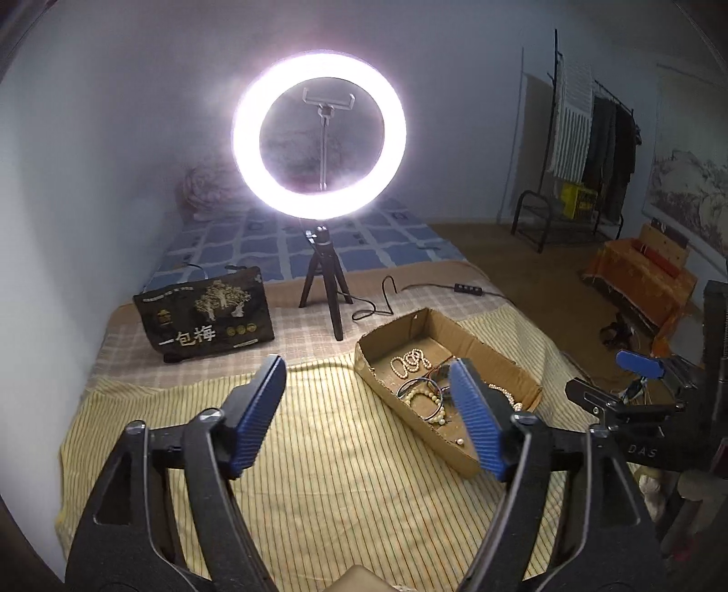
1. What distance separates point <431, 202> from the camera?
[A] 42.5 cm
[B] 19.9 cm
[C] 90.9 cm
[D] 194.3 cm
D
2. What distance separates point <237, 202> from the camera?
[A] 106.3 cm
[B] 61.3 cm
A
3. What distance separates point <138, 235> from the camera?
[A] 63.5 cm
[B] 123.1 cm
A
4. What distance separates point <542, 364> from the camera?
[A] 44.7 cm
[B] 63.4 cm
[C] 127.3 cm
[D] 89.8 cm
A
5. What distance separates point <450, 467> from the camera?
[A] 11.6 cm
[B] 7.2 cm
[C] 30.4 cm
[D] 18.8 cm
C
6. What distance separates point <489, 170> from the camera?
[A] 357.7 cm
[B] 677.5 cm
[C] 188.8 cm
C
